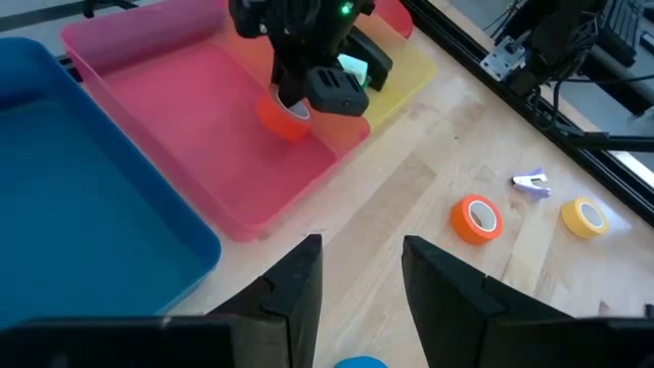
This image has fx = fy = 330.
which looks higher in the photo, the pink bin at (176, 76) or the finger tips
The pink bin at (176, 76).
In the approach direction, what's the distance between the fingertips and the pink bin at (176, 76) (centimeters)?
31.4 cm.
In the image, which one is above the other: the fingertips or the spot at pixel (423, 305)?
The fingertips.
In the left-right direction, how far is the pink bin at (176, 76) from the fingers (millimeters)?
Left: 193 mm.
